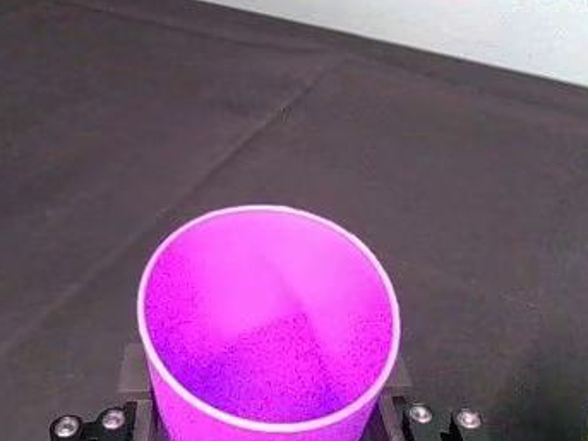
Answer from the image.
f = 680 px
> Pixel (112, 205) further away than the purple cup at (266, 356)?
Yes.
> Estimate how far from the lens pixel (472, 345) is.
25.6 cm.
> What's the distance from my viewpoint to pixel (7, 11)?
50.5 cm.
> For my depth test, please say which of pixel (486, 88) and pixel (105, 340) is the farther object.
Pixel (486, 88).
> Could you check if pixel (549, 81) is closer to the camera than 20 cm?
No.
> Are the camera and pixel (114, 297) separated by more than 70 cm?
No.
